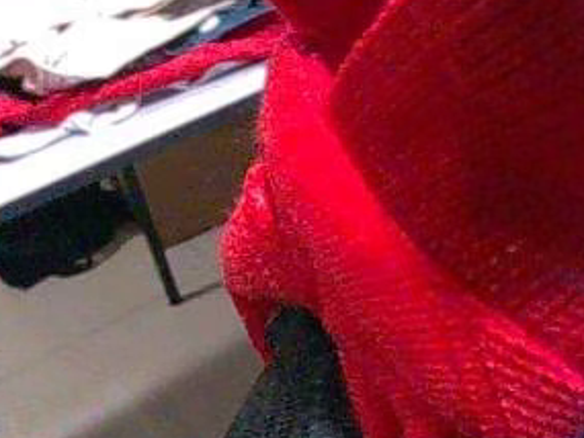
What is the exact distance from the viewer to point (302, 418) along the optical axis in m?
0.065

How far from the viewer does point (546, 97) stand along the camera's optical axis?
0.172ft

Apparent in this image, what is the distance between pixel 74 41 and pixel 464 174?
31.76 inches

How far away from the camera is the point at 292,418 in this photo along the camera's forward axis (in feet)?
0.215

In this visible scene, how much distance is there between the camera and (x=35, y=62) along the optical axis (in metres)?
0.798

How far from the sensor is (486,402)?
5.3 centimetres

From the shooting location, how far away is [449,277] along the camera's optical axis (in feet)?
0.185

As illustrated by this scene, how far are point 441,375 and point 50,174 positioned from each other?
73.6 centimetres

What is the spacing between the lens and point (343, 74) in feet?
0.186

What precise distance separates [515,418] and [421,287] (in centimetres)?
1.0

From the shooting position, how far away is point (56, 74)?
2.589 ft

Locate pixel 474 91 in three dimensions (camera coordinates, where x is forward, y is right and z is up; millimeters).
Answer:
(53, 12, 8)

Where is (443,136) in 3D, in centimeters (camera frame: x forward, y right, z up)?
(5.4, 1.0, 0.5)

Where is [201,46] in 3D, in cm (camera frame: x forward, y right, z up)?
(81.4, -8.7, 16.9)

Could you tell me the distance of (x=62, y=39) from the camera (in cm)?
81.6

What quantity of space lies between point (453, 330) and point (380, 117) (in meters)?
0.015

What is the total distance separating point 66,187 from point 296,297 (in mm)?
715
